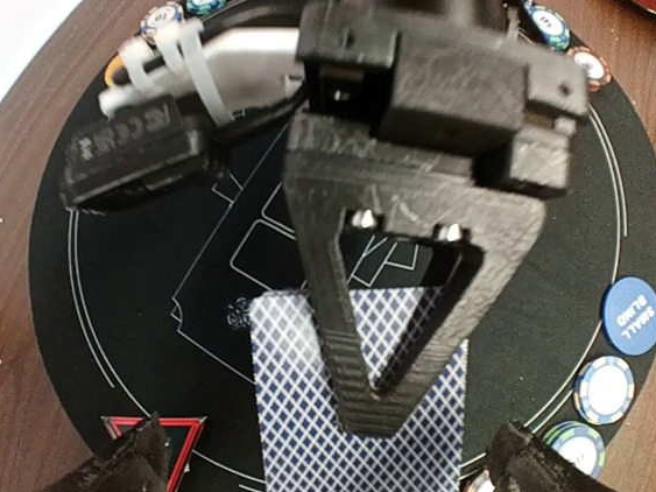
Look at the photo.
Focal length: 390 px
Input: Answer this for the image: the point at (262, 365) closer to the camera than the point at (129, 226)? True or false?
Output: True.
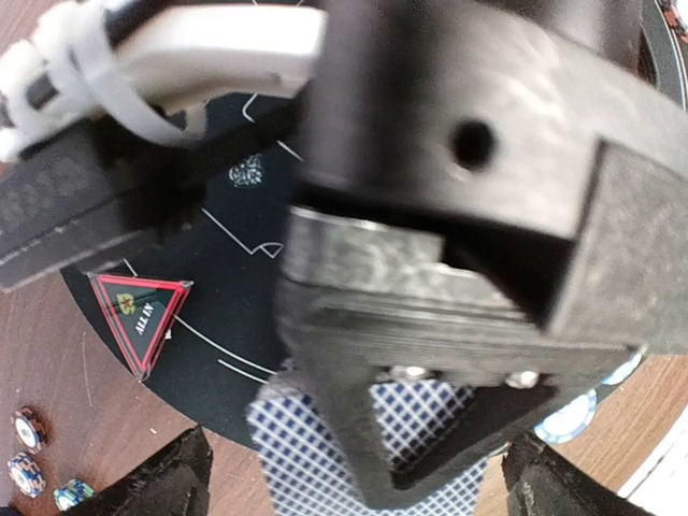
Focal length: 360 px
Input: Answer this for the image: the point at (421, 431) closer to the camera than the point at (246, 185)? True or false?
Output: True.
